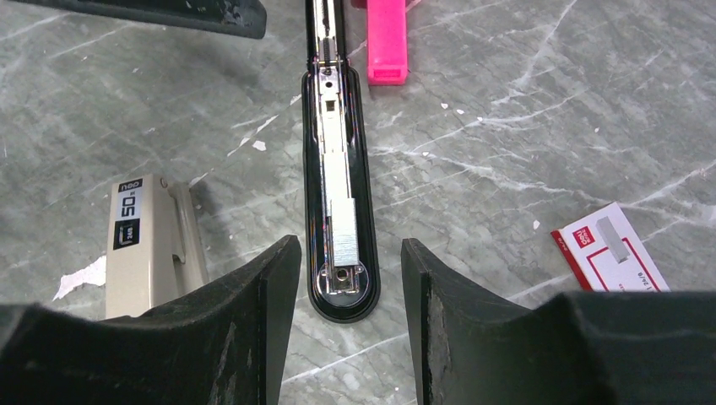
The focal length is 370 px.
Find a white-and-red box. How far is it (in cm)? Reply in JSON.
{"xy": [600, 245], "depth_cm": 20.5}
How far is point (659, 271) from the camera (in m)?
0.212
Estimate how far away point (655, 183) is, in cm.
22.3
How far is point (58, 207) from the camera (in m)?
0.229
